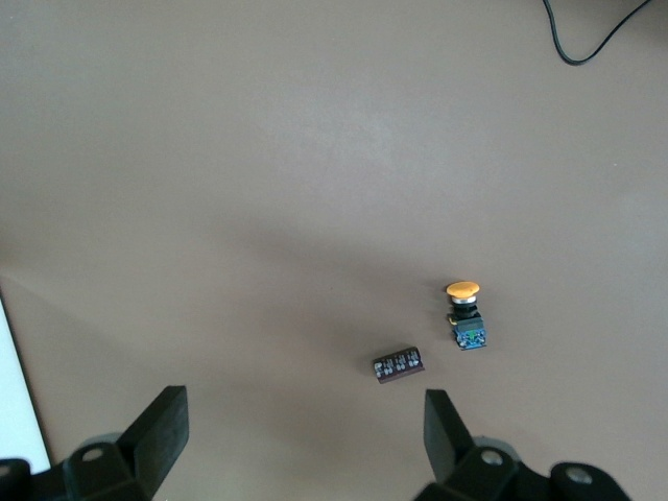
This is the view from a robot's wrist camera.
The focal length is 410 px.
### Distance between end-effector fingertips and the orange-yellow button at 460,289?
36.9 cm

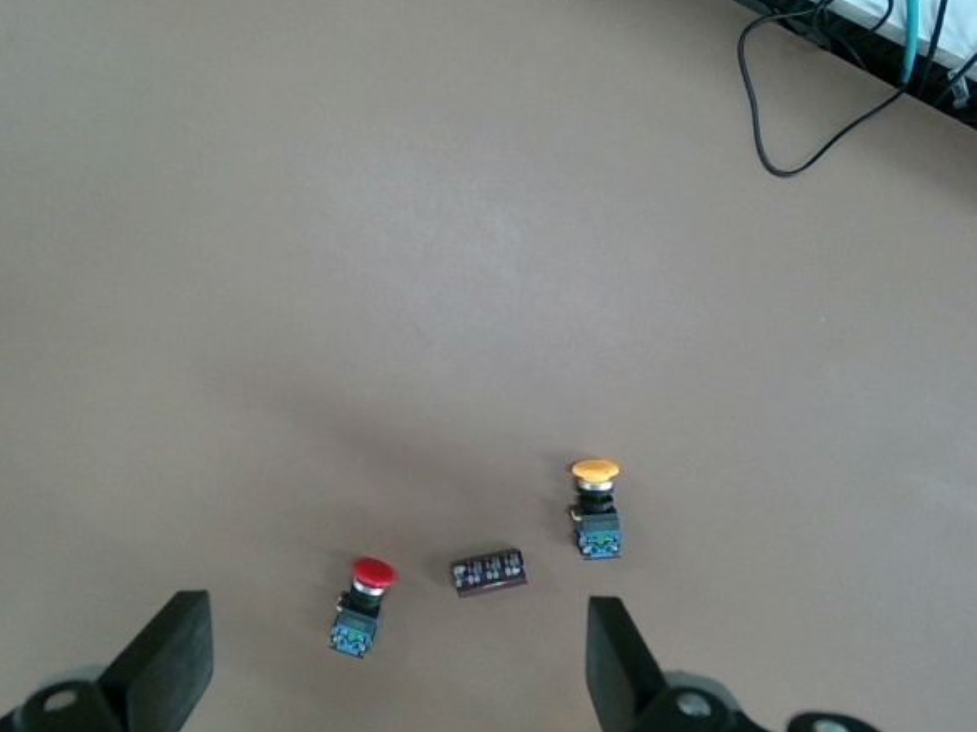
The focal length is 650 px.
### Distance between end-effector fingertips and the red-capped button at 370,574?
41.1 cm

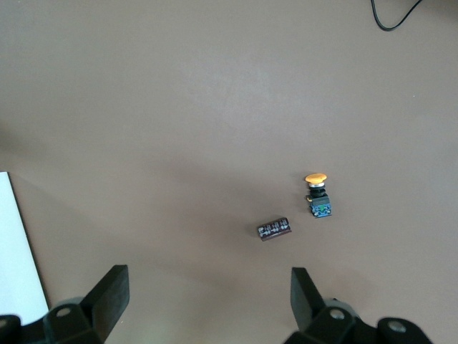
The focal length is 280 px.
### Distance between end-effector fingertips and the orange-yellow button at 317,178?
39.5 cm

